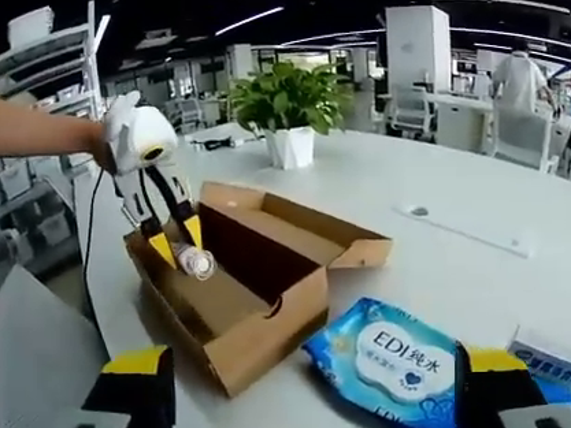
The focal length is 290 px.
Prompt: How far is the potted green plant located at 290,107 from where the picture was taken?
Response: 76.9 cm

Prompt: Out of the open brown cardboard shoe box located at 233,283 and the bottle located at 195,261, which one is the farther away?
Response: The open brown cardboard shoe box

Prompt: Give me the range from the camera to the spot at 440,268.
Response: 39.6 cm

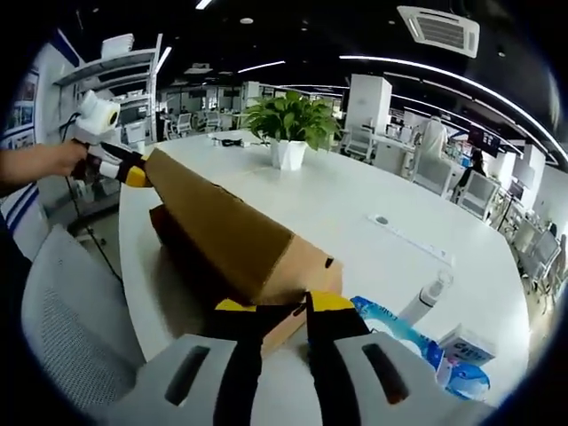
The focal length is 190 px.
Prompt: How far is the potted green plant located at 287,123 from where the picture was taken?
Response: 58.9 cm

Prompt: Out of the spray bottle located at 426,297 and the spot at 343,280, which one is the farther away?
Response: The spot at 343,280

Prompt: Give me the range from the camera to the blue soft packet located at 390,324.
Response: 18.7 cm

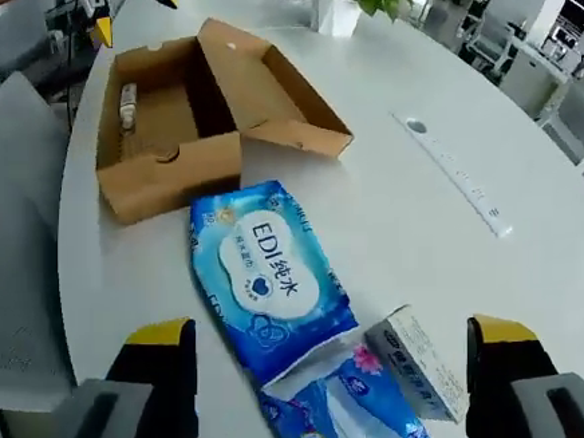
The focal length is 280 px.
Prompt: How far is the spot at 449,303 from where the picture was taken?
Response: 28.3 cm

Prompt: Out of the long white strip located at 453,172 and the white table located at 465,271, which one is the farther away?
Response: The long white strip

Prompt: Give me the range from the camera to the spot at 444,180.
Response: 39.6 cm

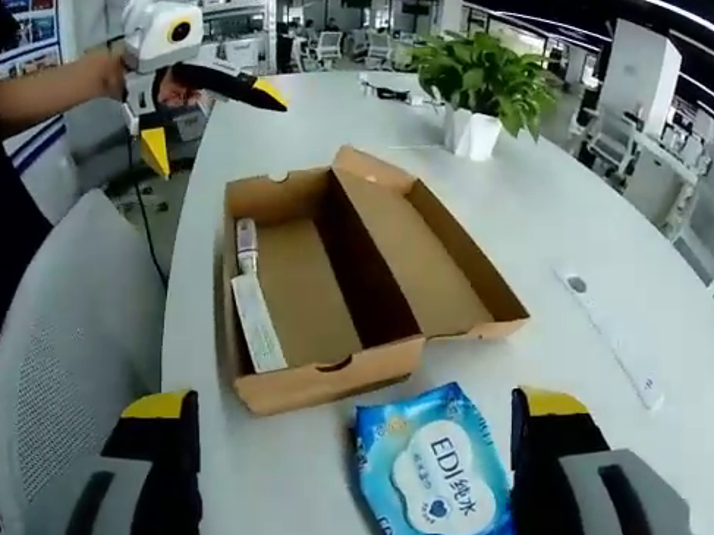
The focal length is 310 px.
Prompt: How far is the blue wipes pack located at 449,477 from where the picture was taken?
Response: 20.3 cm

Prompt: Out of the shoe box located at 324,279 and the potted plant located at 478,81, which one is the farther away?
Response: The potted plant

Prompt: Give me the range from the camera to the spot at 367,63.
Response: 509.0 cm

